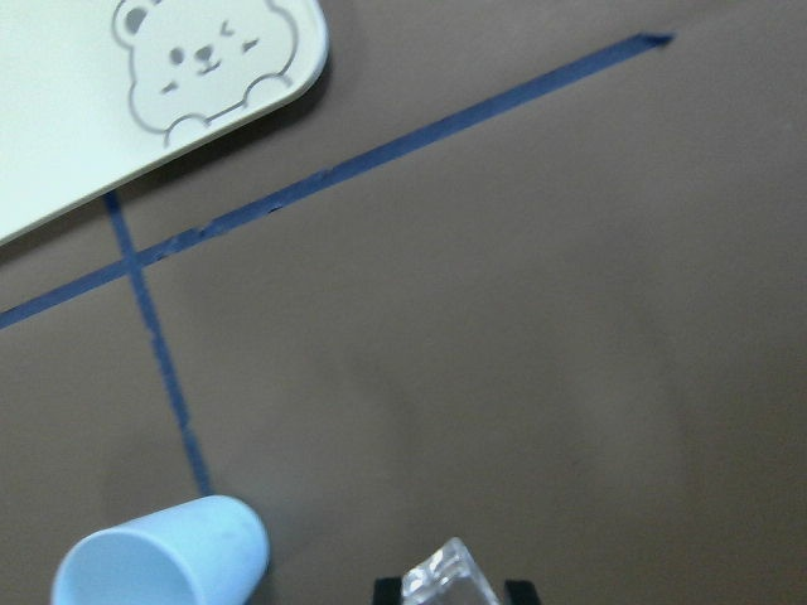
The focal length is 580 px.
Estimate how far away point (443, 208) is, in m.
0.304
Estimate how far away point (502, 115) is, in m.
0.297
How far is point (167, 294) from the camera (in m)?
0.341
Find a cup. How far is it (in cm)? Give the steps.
Pixel: (199, 551)
Edge pixels: (71, 550), (269, 550)
Span in the image = 269 - 71 = 198 px
Physical span ≈ 9.7 cm
Depth = focal length * physical span / span in the image = 580 * 9.7 / 198 = 28.4 cm
